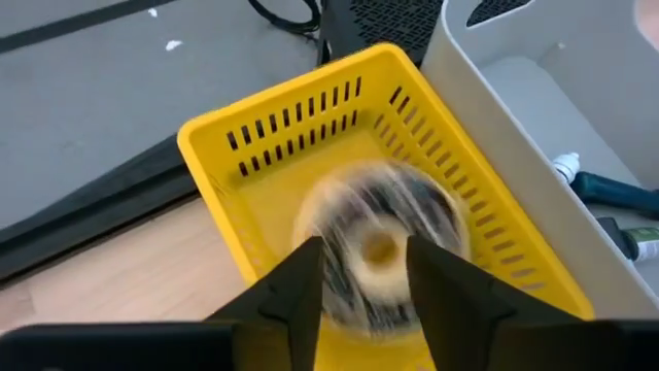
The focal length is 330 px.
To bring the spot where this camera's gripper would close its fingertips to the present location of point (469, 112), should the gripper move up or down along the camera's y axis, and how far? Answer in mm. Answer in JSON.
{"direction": "up", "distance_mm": 51}

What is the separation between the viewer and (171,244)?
6.97 inches

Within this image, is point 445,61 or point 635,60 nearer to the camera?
point 445,61

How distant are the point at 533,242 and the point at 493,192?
2.5 cm

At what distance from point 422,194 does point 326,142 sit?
0.082 meters

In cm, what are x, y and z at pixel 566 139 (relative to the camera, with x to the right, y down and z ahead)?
(15.7, -3.3, 22.1)

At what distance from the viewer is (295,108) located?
0.161 m

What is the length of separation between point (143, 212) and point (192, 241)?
28 millimetres

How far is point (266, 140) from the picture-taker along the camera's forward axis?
16.9 centimetres

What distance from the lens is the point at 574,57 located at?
21.3 cm

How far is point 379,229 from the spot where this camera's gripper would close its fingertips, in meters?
0.025

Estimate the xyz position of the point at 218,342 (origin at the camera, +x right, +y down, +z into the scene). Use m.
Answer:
(-0.012, 0.017, 0.036)

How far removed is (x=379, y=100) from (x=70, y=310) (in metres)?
0.190

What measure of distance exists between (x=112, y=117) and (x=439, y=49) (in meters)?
0.647

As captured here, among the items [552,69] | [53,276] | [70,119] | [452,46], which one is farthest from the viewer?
[70,119]

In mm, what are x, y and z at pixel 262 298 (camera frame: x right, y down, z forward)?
(-14, 22, 66)

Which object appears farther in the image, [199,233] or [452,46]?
[199,233]

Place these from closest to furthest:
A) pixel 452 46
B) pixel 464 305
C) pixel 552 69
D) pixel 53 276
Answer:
1. pixel 464 305
2. pixel 452 46
3. pixel 53 276
4. pixel 552 69

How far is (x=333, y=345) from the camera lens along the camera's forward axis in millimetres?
162

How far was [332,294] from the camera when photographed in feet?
0.410

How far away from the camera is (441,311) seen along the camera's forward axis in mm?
80

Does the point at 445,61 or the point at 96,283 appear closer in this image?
the point at 445,61

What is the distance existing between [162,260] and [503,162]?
171 mm

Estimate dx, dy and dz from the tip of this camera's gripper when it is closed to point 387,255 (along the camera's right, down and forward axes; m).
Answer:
(0.011, 0.006, 0.020)

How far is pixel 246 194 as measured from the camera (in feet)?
0.614

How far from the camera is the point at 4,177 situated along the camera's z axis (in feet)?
1.772

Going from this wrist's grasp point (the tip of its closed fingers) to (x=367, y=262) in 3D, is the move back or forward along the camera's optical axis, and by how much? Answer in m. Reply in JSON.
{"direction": "forward", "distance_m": 0.018}
